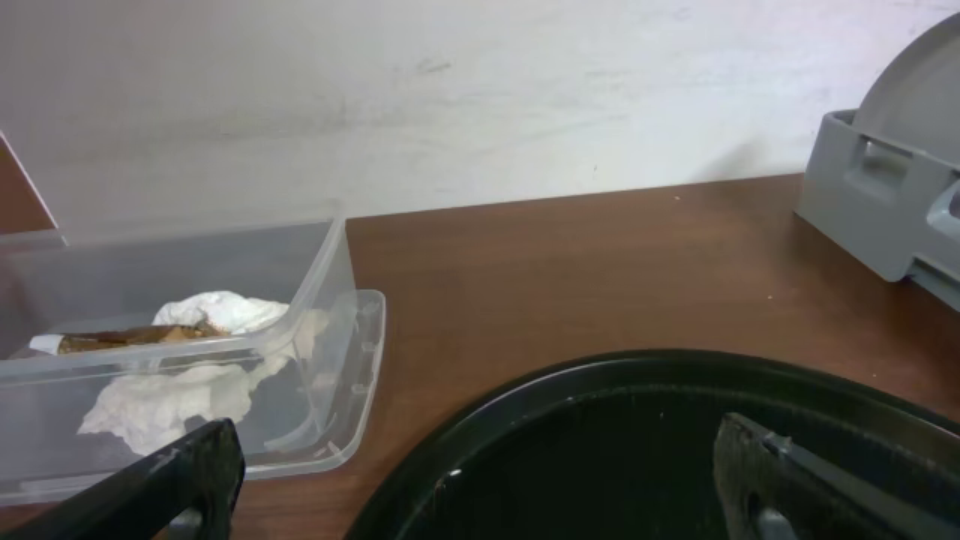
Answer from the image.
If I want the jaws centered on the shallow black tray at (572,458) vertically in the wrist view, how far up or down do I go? Down by 0.153 m.
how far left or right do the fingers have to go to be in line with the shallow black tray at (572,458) Right by 0.054 m.
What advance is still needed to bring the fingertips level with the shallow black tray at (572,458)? About 0.138 m.
